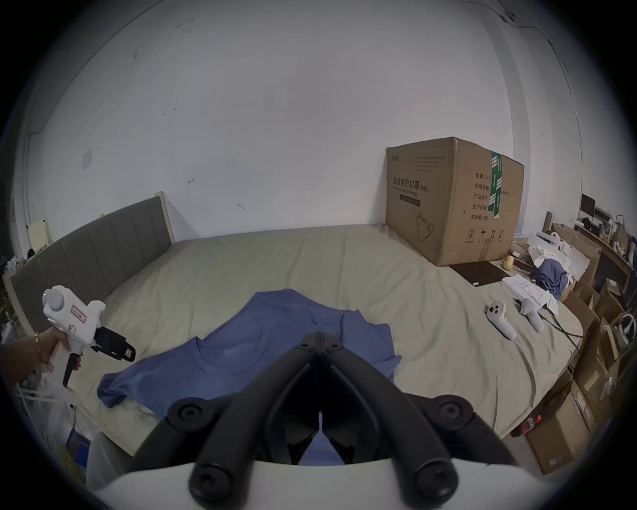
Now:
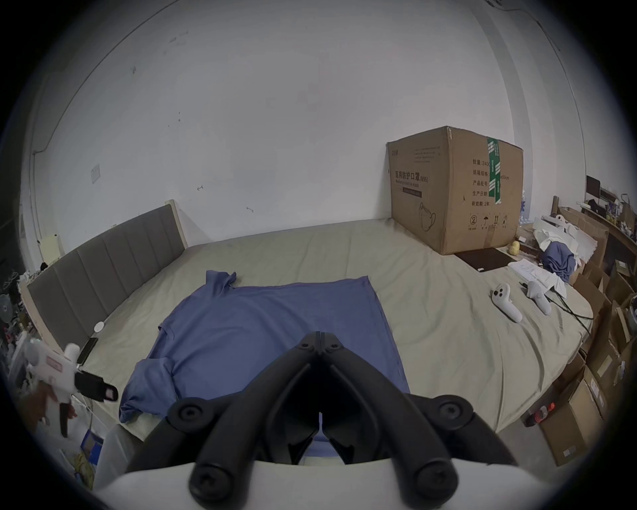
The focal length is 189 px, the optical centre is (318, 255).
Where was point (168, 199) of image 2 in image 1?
[158, 190]
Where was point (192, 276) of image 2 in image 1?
[178, 274]
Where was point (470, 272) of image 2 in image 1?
[466, 286]
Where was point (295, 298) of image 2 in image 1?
[286, 306]
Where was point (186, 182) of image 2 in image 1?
[178, 174]
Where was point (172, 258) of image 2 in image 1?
[158, 253]
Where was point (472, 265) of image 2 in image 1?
[468, 278]
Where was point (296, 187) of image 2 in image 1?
[291, 187]
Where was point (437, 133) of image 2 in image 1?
[442, 144]
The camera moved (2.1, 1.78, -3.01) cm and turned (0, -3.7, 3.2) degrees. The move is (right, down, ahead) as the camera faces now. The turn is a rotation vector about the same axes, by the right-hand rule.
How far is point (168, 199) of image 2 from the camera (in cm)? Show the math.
In image 1: (158, 190)
Lens distortion: too large to triangulate
Estimated depth ≈ 108.2 cm
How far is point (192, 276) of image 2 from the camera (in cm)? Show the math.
In image 1: (178, 274)
Lens distortion: too large to triangulate
Estimated depth ≈ 73.9 cm
